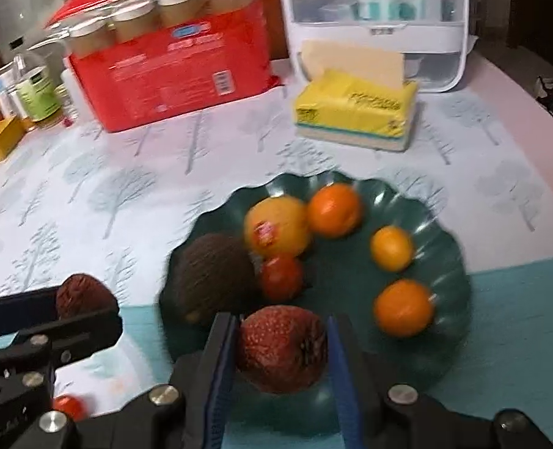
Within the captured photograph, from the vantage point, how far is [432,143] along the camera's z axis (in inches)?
15.91

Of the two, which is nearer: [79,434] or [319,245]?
[79,434]

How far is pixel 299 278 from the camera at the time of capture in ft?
0.90

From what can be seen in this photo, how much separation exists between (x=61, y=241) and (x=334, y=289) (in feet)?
1.02

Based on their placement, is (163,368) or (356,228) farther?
(356,228)

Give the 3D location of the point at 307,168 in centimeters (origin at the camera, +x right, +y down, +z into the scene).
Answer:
(3.4, -6.0, 40.2)

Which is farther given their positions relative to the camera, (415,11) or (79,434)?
(415,11)

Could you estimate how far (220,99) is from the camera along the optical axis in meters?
0.53

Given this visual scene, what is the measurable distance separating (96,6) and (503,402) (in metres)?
0.61

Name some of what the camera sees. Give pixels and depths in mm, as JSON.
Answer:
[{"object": "small red fruit", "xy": [69, 405], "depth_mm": 226}, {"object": "bumpy red fruit", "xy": [283, 349], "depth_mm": 115}]

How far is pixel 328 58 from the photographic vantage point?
0.41m

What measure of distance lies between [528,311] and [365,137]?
25.2cm

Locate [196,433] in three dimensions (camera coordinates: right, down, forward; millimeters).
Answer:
(-17, 44, 69)

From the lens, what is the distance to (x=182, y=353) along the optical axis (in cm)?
24.6

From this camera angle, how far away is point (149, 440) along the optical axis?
0.206 ft

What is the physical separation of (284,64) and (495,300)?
52.1cm

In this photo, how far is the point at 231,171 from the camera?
419mm

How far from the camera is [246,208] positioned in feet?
1.13
